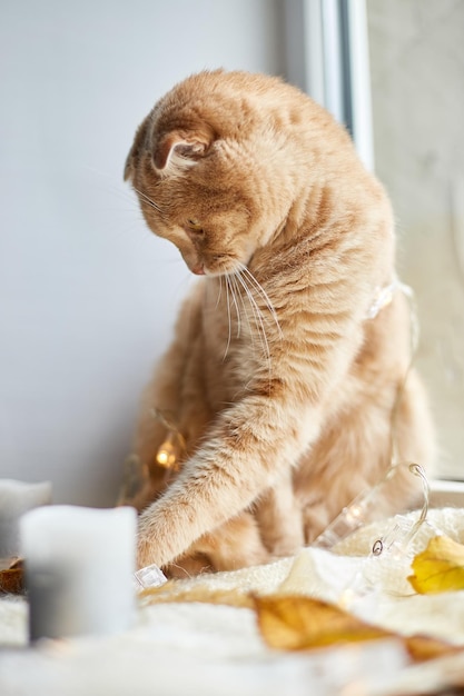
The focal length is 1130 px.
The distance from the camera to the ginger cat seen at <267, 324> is 34.1 inches.
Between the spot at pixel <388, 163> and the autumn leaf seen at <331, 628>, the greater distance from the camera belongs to the spot at pixel <388, 163>.
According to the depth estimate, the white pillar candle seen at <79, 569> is 23.6 inches from the camera.
